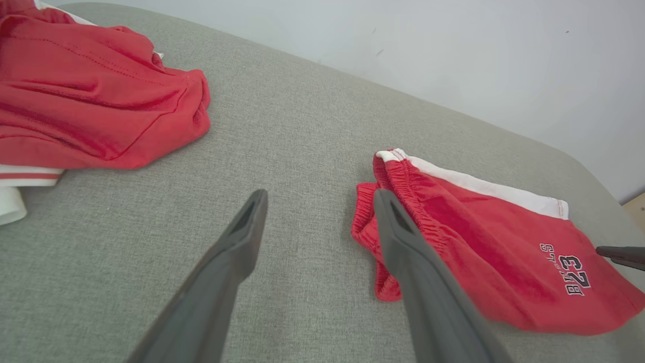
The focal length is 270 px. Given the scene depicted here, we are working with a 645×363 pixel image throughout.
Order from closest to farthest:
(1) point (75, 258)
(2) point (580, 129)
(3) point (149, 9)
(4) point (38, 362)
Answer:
(4) point (38, 362)
(1) point (75, 258)
(3) point (149, 9)
(2) point (580, 129)

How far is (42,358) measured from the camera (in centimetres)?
12.1

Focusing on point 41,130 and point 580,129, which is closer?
point 41,130

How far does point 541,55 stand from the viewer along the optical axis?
1.964 ft

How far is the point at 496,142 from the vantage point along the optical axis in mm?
446

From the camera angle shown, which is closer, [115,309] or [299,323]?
[115,309]

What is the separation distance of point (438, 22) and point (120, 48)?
566mm

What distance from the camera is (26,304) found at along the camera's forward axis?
0.422 feet

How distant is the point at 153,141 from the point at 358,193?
156 mm

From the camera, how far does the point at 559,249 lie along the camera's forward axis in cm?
29.3

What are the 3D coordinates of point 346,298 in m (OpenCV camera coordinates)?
(0.017, 0.081, 0.190)

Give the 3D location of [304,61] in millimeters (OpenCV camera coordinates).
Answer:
(-27, -184, 405)

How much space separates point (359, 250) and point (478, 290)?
84 millimetres

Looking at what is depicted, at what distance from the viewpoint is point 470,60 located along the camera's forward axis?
603mm

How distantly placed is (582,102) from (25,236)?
3.429 feet

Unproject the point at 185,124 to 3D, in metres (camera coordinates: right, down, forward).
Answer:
(-0.103, -0.043, 0.200)

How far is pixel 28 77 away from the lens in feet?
0.50

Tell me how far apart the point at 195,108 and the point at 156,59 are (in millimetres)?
85

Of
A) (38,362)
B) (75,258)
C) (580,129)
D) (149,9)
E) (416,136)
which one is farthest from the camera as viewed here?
(580,129)

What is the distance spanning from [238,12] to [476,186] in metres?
0.52

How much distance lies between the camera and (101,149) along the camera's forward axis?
171 mm

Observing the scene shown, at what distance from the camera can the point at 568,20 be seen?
545mm
